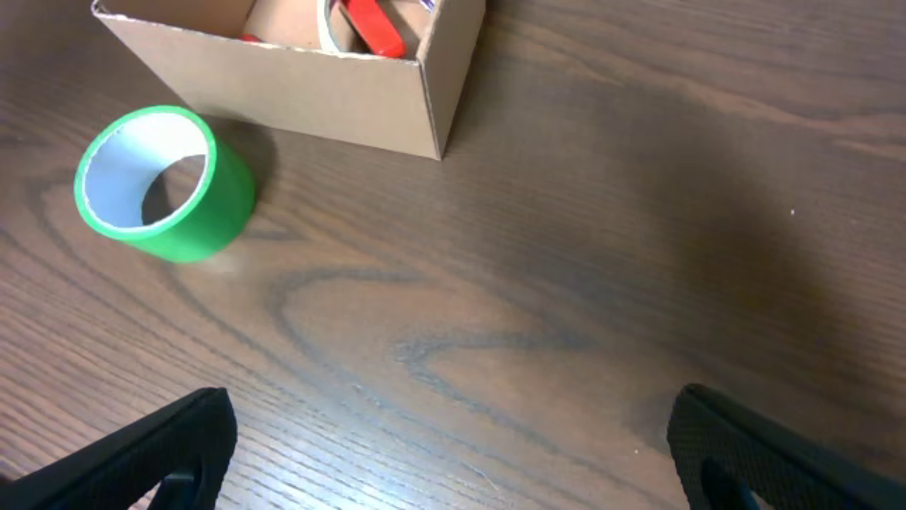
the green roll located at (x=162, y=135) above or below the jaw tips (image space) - above
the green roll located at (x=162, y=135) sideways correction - left 0.192 m
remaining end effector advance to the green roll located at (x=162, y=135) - 0.234 m
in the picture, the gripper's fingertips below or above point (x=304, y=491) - above
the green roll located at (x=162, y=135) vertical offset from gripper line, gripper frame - up 0.017 m
